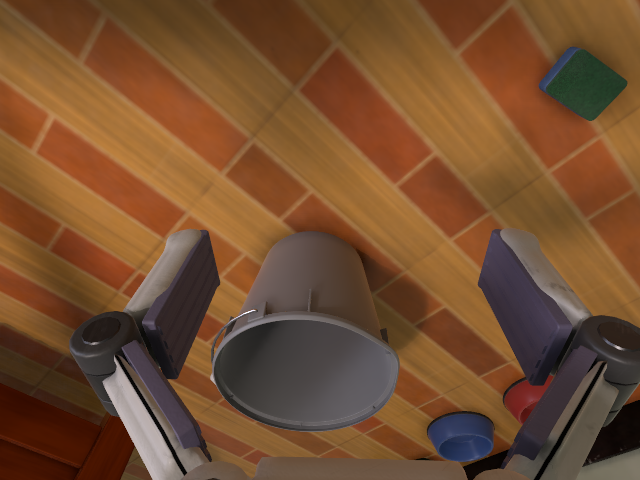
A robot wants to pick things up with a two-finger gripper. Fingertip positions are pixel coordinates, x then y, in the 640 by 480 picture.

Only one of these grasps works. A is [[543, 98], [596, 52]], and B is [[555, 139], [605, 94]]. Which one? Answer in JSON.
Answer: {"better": "A", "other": "finger_hits_object"}

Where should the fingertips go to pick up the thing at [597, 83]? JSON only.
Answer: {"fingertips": [[554, 110], [604, 54]]}

